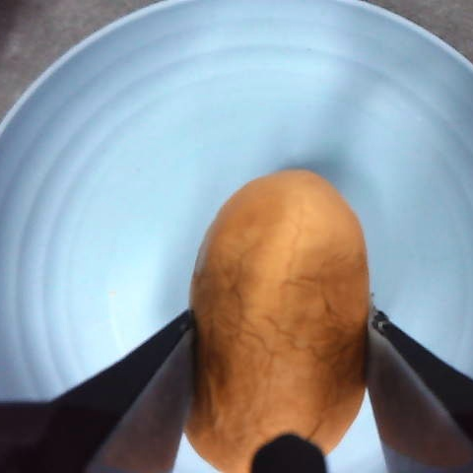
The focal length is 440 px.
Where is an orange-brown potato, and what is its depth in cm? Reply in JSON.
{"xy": [281, 298], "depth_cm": 10.5}
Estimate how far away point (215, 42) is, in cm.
14.7
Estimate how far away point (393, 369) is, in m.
0.103
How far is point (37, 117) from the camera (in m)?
0.140
